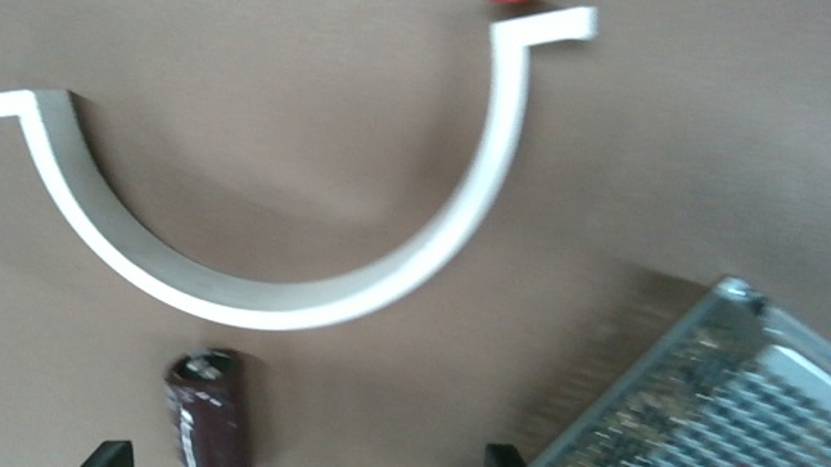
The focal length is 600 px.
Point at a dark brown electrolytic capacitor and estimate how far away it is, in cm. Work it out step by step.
Position in the image: (207, 389)
Endpoints: (177, 436), (248, 429)
Size in pixels = √((248 − 177)² + (436 − 429)²) = 71 px
Physical size ≈ 2.8 cm
Depth = focal length × physical size / size in pixels = 600 × 2.8 / 71 = 23.7 cm
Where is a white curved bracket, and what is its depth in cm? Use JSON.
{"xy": [190, 287], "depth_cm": 21.4}
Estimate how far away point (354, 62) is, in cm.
19.5
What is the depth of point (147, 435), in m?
0.262
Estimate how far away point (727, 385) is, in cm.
17.2
